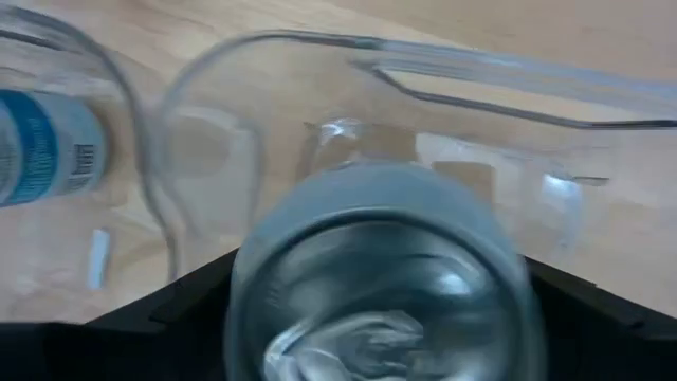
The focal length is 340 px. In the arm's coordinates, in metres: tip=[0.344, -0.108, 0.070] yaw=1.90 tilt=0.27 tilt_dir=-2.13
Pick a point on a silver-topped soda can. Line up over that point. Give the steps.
Silver-topped soda can: at (379, 280)
Going straight down, the gripper lands at: (372, 250)
Error right in the image ≈ 0.004 m
Error up in the image ≈ 0.007 m (measured parallel to the ground, though from here the point appears below the landing spot)
Image right, in the arm's axes = (cos(yaw), sin(yaw)) = (cos(1.90), sin(1.90)) = (-0.323, 0.946)
Image up, in the arm's axes = (-sin(yaw), cos(yaw)) = (-0.946, -0.323)
Move = error right × image right + error up × image up = 0.004 × (-0.323, 0.946) + 0.007 × (-0.946, -0.323) = (-0.008, 0.002) m
Goal = tip + move = (0.344, -0.108) + (-0.008, 0.002) = (0.336, -0.106) m
Distance to move = √((-0.008)² + 0.002²) = 0.008 m
Lined up already (within 0.02 m)? 0.008 < 0.02, so yes
